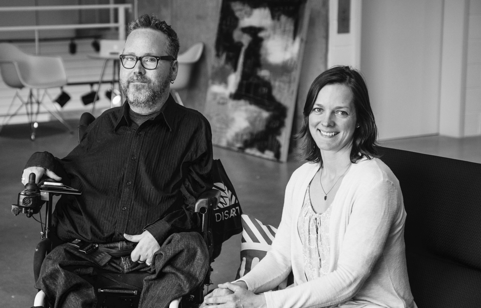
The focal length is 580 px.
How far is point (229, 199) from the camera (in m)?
2.547
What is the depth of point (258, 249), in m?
2.408
